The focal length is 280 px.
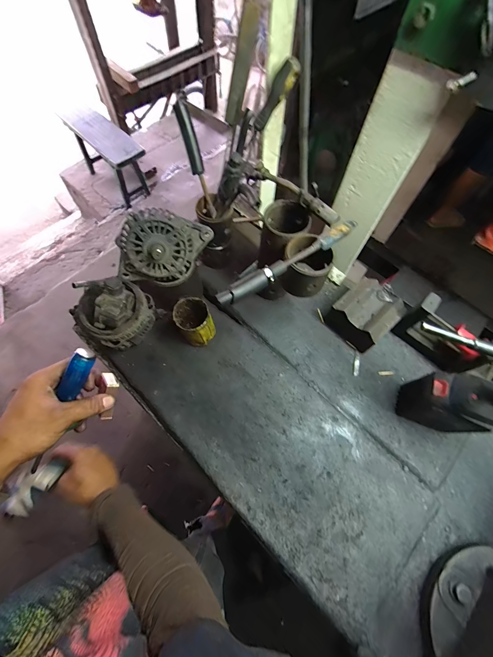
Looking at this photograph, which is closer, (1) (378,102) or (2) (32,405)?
(2) (32,405)

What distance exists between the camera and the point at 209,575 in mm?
532

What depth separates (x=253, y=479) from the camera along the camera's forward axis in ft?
1.838

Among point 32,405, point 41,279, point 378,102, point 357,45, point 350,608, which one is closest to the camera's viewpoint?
point 32,405

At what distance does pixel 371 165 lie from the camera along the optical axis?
63.8 cm

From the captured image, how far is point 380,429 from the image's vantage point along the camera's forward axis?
0.600 meters

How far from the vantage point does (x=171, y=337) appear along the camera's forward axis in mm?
694

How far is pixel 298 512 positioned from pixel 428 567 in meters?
0.232

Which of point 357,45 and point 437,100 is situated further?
point 357,45

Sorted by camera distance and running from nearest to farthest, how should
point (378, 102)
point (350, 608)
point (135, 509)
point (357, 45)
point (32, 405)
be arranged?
point (32, 405)
point (135, 509)
point (350, 608)
point (378, 102)
point (357, 45)

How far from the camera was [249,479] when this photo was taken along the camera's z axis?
22.08 inches

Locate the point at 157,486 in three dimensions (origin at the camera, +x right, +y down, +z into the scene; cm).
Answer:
(-40.8, 71.9, 129.9)

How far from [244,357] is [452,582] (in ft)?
1.717

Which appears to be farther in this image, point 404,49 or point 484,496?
point 484,496

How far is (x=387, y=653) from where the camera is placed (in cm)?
45.4

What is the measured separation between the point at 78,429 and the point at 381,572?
22.03 inches

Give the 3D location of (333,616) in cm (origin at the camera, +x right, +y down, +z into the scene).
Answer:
(14.3, 47.6, 47.2)

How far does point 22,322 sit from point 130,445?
101.9cm

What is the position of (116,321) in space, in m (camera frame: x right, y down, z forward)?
(-0.257, -0.014, 0.564)

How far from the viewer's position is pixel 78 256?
2.247 m

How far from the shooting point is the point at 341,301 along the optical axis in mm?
636

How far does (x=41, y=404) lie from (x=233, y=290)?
0.287 meters

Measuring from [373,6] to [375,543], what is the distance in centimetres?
244.2
